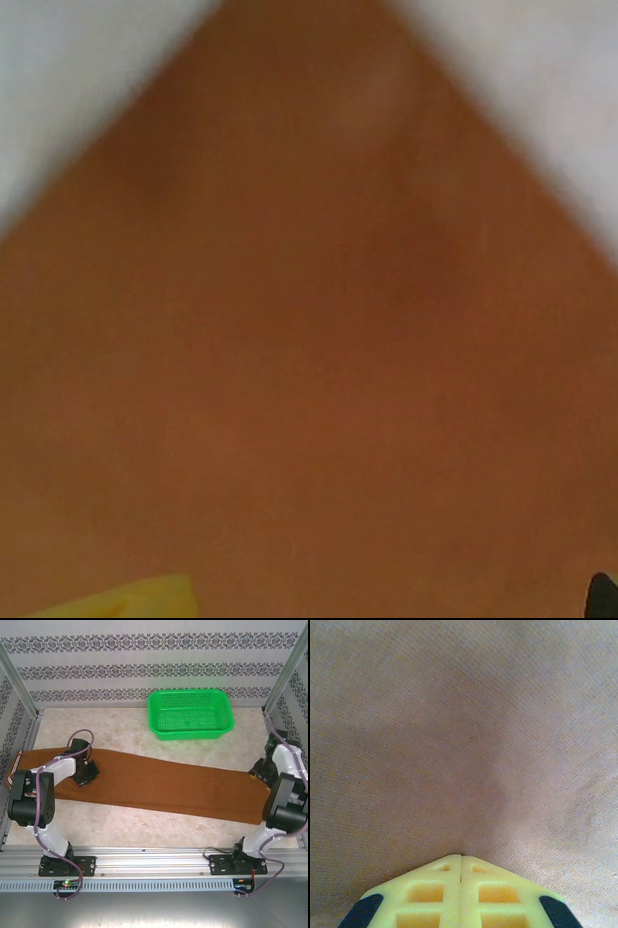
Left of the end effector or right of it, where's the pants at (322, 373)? Going by the photo, left.
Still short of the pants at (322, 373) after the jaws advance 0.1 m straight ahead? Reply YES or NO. NO
